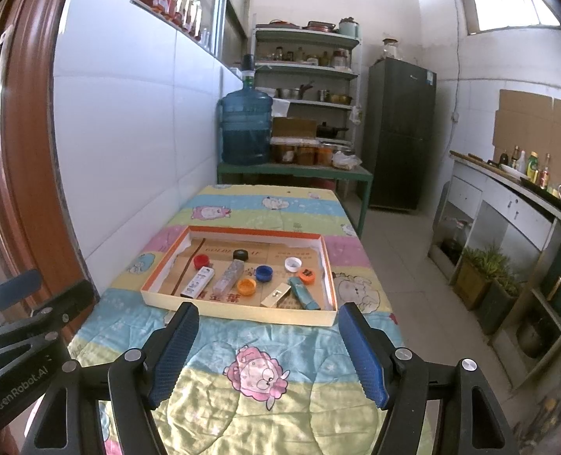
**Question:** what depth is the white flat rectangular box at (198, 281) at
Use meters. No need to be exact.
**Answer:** It's about 0.38 meters away.

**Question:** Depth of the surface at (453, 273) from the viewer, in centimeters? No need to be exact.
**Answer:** That's 115 centimeters.

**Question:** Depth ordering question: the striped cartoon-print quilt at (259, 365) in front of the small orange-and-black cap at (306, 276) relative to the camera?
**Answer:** Yes.

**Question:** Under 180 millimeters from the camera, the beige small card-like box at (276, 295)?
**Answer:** No.

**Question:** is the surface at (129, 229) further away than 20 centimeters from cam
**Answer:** Yes.

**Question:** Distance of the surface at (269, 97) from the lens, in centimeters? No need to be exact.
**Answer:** Approximately 109 centimeters.

